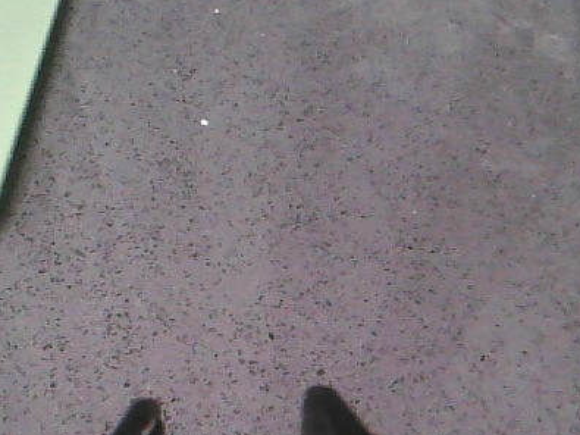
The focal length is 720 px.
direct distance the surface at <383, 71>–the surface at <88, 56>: 18 cm.
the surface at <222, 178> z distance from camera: 38 cm.
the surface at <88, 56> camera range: 43 cm.
